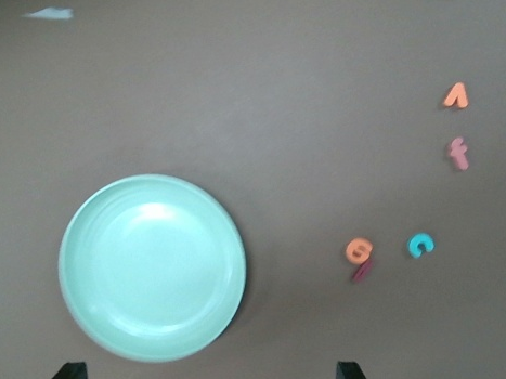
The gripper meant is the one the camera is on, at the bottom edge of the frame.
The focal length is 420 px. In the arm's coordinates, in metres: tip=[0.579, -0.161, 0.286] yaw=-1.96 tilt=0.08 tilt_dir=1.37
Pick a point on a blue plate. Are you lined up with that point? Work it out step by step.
Blue plate: pixel (153, 257)
Going straight down, the gripper lands at: (250, 242)
Error right in the picture ≈ -0.106 m
Error up in the picture ≈ -0.015 m
Picture right, in the arm's axes = (cos(yaw), sin(yaw)) = (cos(-1.96), sin(-1.96)) = (-0.379, -0.925)
Picture up, in the arm's axes = (-sin(yaw), cos(yaw)) = (0.925, -0.379)
Move = error right × picture right + error up × picture up = -0.106 × (-0.379, -0.925) + (-0.015) × (0.925, -0.379) = (0.026, 0.104) m
New position = tip + move = (0.579, -0.161) + (0.026, 0.104) = (0.605, -0.057) m
Length of the move = √(0.026² + 0.104²) = 0.107 m
Lined up (within 0.02 m)? 0.107 ≥ 0.02, so no
